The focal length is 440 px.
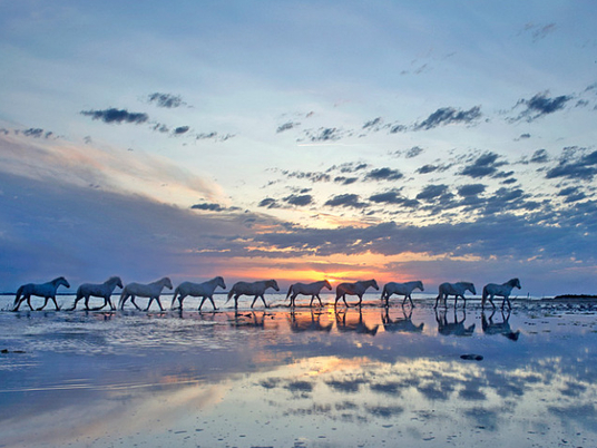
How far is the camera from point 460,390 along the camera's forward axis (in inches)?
289

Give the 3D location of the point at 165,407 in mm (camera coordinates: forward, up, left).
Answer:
(6444, -2698, 1949)

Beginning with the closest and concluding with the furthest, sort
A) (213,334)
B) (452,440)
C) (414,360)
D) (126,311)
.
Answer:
(452,440) → (414,360) → (213,334) → (126,311)

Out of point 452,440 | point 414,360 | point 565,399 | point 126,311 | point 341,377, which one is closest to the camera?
point 452,440

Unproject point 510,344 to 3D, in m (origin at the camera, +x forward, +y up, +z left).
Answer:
(13.10, -3.65, -6.38)

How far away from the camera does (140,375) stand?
872 cm

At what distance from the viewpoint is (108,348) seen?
12.5 metres

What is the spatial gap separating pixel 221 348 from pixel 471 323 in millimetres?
13148

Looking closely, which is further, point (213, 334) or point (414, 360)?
point (213, 334)

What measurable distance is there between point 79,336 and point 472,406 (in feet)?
44.8

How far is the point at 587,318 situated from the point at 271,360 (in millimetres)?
21841

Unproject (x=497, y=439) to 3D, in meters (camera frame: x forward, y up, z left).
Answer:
(5.09, -2.54, -2.33)

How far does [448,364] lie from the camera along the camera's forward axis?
968 cm

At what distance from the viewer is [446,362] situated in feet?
32.7

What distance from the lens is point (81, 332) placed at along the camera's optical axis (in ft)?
54.0

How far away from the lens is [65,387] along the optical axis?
7764mm

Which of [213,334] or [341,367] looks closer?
[341,367]

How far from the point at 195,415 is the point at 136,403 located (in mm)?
1173

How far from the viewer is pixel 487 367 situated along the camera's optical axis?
9.45 metres

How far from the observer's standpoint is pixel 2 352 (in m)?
11.4

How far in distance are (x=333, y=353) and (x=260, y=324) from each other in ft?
29.7

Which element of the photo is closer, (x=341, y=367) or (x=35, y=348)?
(x=341, y=367)

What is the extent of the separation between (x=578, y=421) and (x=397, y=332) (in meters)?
10.8
